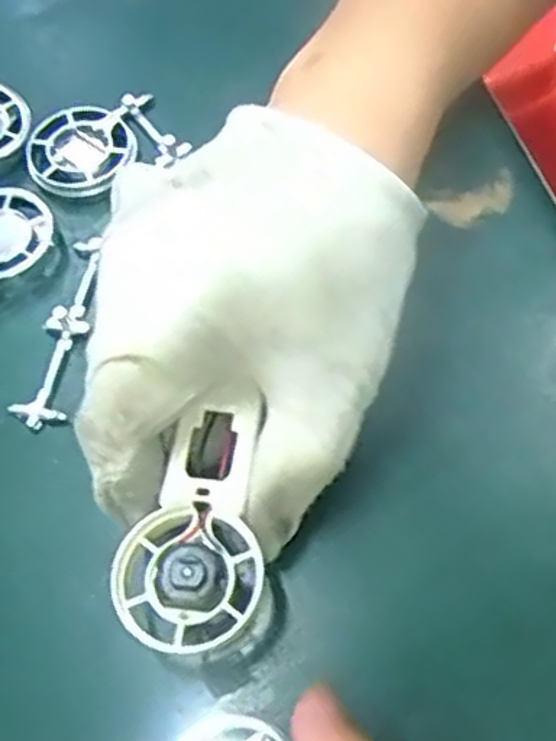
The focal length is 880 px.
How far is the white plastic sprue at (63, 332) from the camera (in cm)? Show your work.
Opposite edges: (101, 237), (26, 426)
Physical size ≈ 6.8 cm
Apparent size = √((101 − 26)² + (426 − 237)²) = 203 px
Distance = focal length × physical size / apparent size = 880 × 6.8 / 203 = 29.5 cm
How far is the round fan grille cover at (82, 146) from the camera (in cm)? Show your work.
Opposite edges: (25, 152), (139, 152)
Physical size ≈ 4.2 cm
Apparent size = 139 − 25 = 114 px
Distance = focal length × physical size / apparent size = 880 × 4.2 / 114 = 32.4 cm
